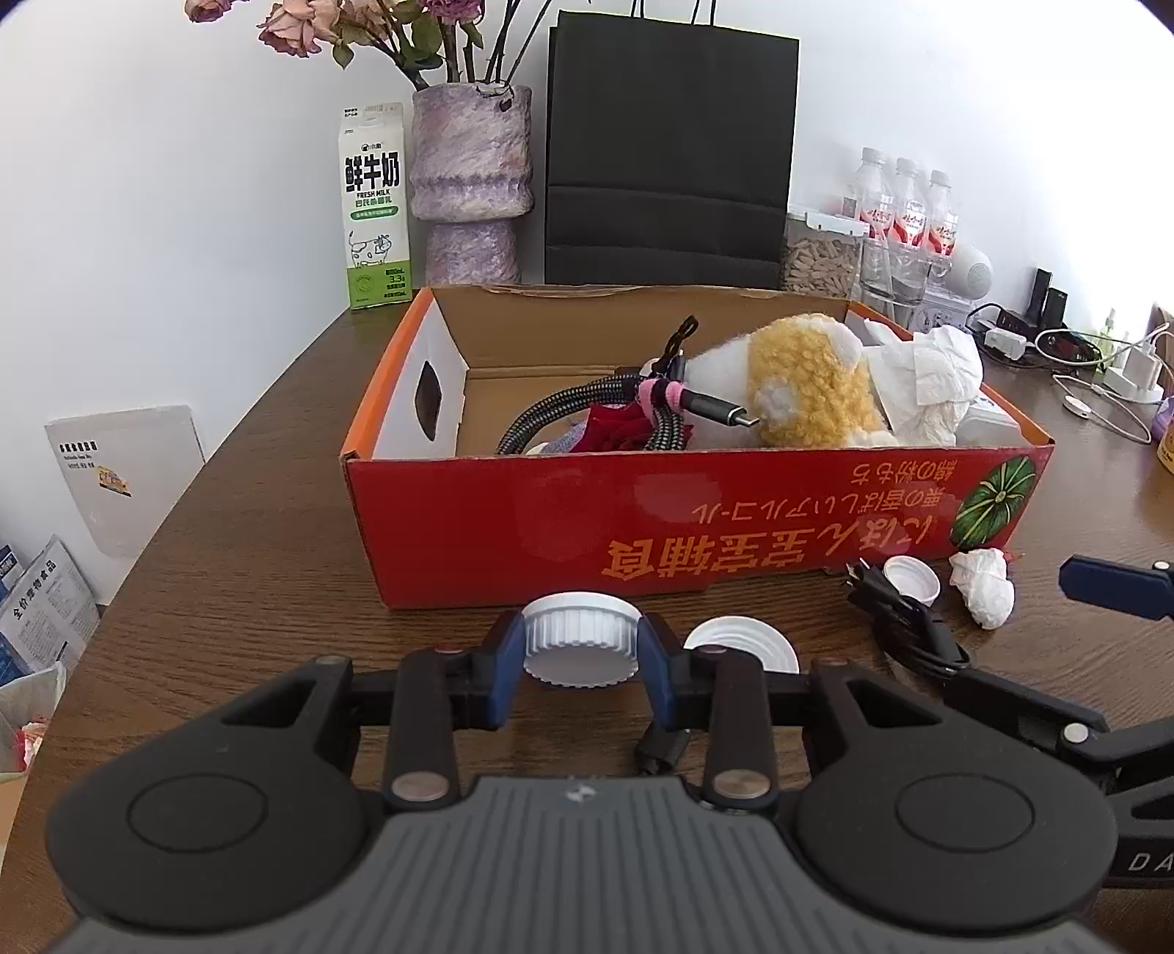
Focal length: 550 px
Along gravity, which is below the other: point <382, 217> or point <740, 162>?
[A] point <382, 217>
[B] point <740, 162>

[A] point <382, 217>

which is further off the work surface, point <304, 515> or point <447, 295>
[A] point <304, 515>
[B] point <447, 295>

[B] point <447, 295>

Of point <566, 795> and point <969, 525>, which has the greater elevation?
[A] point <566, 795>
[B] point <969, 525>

[A] point <566, 795>

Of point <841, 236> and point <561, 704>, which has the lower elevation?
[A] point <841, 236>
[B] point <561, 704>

[B] point <561, 704>

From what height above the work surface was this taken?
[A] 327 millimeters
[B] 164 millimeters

[B] 164 millimeters

